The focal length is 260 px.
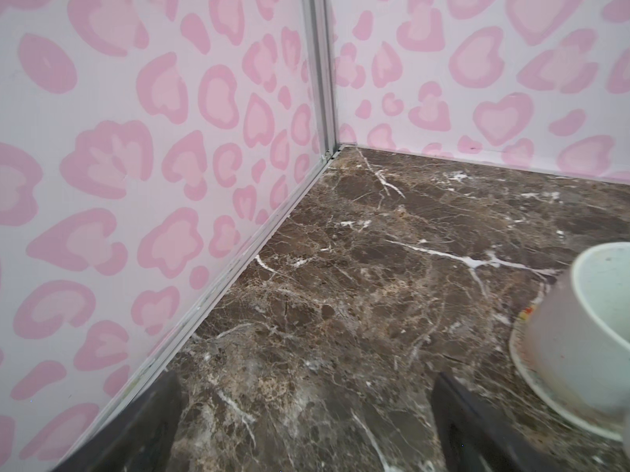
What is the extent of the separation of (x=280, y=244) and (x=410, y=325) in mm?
195

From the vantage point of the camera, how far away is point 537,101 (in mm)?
384

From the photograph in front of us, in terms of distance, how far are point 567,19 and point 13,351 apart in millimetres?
671

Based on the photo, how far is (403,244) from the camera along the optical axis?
35.0 centimetres

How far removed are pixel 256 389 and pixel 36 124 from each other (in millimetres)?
285

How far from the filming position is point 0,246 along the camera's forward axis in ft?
0.664

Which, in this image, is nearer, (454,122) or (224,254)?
(224,254)

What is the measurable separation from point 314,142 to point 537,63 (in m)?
0.358

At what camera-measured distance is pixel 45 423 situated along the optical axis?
0.845ft

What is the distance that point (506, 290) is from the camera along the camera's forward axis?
0.951 feet

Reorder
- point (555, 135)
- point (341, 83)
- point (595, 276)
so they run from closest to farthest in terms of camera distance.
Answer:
1. point (595, 276)
2. point (555, 135)
3. point (341, 83)

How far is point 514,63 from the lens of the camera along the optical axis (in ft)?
1.222

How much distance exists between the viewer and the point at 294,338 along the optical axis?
285 millimetres

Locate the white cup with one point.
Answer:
[623, 327]

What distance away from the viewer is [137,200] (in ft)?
0.936

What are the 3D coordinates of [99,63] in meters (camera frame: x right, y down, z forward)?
(-0.194, -0.145, 0.229)

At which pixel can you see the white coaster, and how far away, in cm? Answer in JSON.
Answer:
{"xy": [525, 359], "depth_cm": 23.9}

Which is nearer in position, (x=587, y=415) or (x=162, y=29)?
(x=587, y=415)

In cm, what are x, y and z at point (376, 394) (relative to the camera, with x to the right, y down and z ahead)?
(5.5, 13.3, 24.0)
